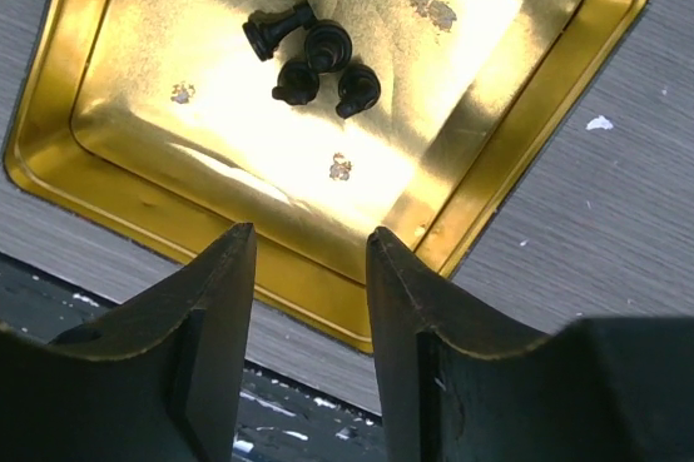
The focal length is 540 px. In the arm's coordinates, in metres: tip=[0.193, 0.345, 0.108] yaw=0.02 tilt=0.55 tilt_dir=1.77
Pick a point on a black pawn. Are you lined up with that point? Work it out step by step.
Black pawn: pixel (358, 84)
Going straight down, the gripper lands at: (333, 144)
Error right in the image ≈ 0.011 m
Error up in the image ≈ 0.028 m
Image right, in the arm's axes = (cos(yaw), sin(yaw)) = (cos(0.02), sin(0.02)) = (1.000, 0.020)
Image up, in the arm's axes = (-sin(yaw), cos(yaw)) = (-0.020, 1.000)
Move = error right × image right + error up × image up = 0.011 × (1.000, 0.020) + 0.028 × (-0.020, 1.000) = (0.010, 0.028) m
Goal = tip + move = (0.193, 0.345) + (0.010, 0.028) = (0.203, 0.373) m
Length of the move = √(0.010² + 0.028²) = 0.030 m
Lined up (within 0.02 m)? 0.030 ≥ 0.02, so no
